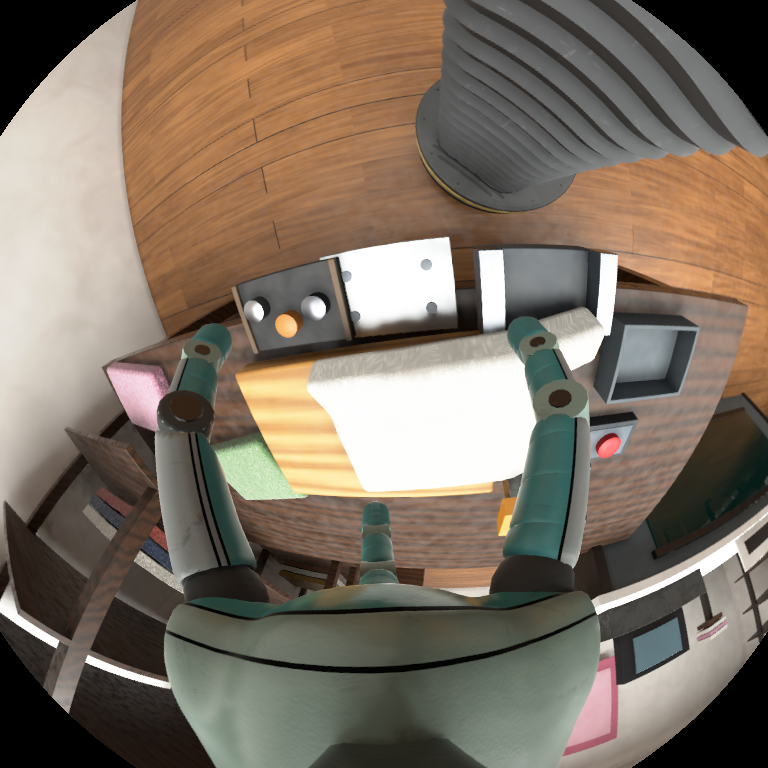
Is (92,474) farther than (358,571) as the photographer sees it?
No

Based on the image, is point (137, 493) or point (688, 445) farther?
point (137, 493)

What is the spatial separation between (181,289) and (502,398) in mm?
1751

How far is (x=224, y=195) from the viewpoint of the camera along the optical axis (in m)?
0.95

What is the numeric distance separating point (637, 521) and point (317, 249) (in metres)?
1.70

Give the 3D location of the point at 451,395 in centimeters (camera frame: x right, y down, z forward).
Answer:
(7.5, 1.3, 29.9)

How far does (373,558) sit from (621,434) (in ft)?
1.82

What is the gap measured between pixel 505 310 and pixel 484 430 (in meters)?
0.15

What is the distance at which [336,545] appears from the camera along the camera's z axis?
87.3 centimetres

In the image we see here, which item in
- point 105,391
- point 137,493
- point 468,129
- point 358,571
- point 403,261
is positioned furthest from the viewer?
point 358,571

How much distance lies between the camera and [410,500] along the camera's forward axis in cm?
63.3

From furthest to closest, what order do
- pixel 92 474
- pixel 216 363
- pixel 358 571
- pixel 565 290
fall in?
pixel 358 571
pixel 92 474
pixel 565 290
pixel 216 363

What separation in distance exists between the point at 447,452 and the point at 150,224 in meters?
1.96

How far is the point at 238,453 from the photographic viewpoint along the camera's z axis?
56.9 cm

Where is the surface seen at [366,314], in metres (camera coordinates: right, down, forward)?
(-0.025, -0.100, 0.386)

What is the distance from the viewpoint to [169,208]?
987 millimetres

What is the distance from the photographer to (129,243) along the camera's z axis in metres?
1.05

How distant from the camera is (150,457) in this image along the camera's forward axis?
1.27 metres

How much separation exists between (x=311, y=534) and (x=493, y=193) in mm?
1283

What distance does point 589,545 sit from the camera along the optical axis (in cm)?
71.2

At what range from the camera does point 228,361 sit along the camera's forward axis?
48.9cm

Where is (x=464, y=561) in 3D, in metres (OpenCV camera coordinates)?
(0.290, 0.639, 0.820)

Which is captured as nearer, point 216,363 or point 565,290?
point 216,363
